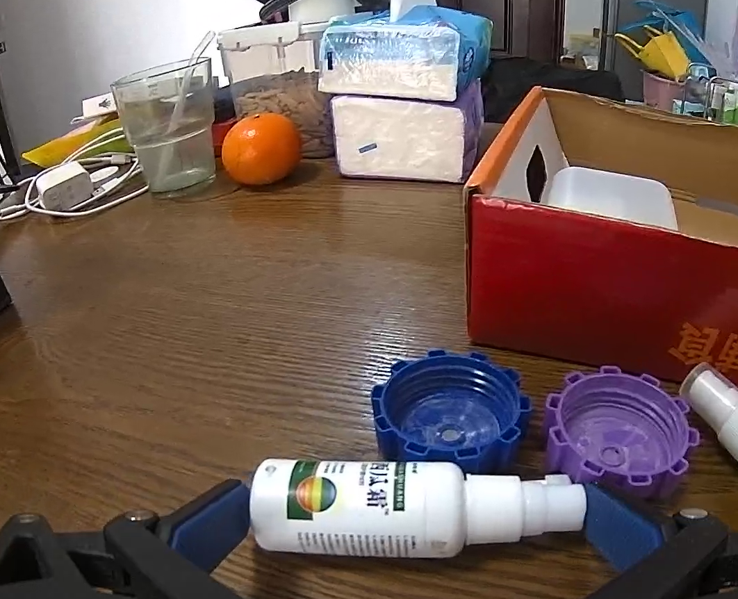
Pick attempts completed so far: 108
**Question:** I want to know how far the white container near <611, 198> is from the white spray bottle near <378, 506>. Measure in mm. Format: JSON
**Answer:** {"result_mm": 170}

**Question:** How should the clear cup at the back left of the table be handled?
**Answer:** Grip it gently and keep it upright so that it doesn't tip or break.

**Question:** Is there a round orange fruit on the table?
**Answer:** Yes, there is a round orange fruit on the table.

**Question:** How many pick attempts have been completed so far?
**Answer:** 108 pick attempts

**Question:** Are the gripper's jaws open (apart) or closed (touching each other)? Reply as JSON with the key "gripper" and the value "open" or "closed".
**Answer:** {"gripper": "open"}

